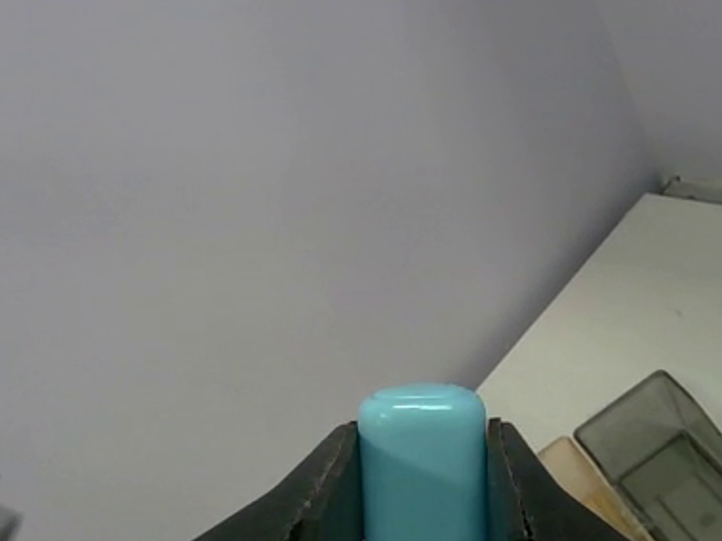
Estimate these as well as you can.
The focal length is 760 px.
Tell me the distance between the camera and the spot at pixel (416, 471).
Roughly 13.1 cm from the viewpoint.
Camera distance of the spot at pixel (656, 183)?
Somewhere near 78.6 cm.
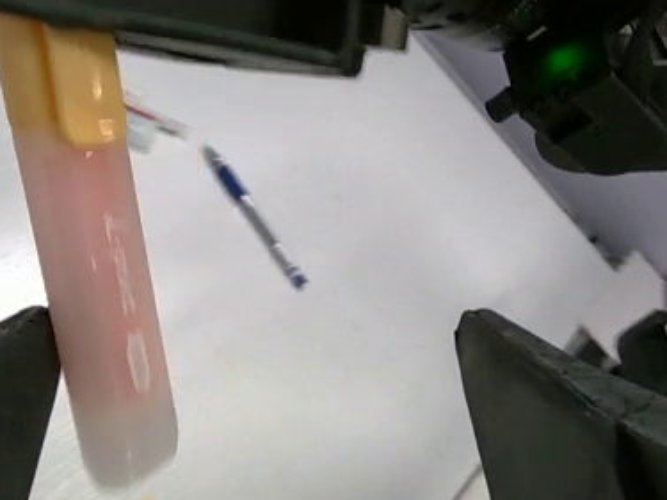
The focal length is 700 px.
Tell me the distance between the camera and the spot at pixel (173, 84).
Roughly 57.5 cm from the viewpoint.
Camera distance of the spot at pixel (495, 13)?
Somewhere near 21.1 cm.
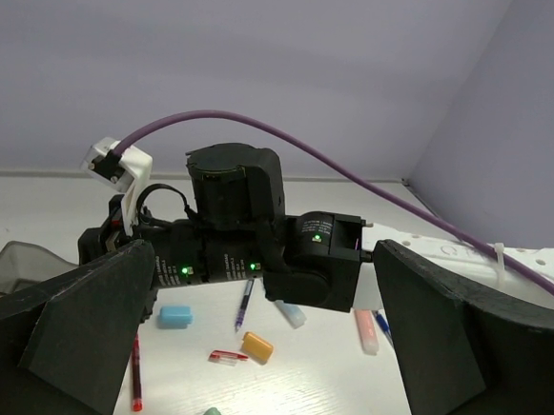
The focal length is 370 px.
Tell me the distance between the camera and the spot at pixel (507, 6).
Roughly 84.4 cm from the viewpoint.
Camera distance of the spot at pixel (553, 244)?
Somewhere near 77.6 cm.
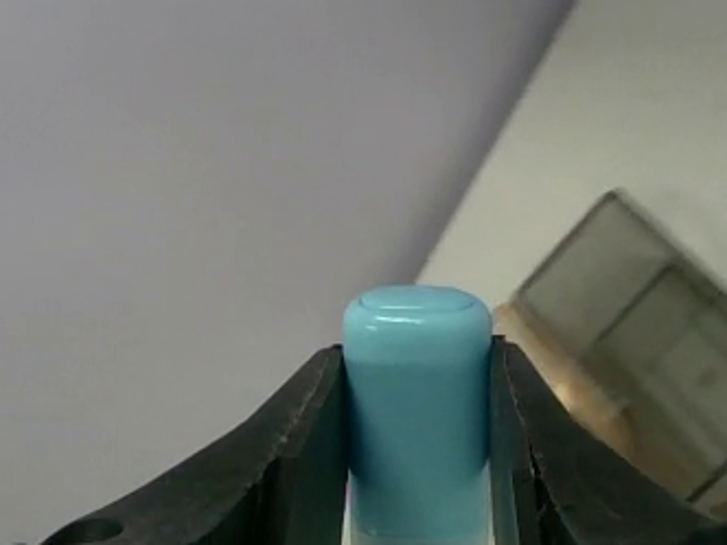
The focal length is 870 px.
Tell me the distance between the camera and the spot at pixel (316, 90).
Roughly 58.5 cm from the viewpoint.
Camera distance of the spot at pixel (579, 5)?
Somewhere near 63.7 cm.
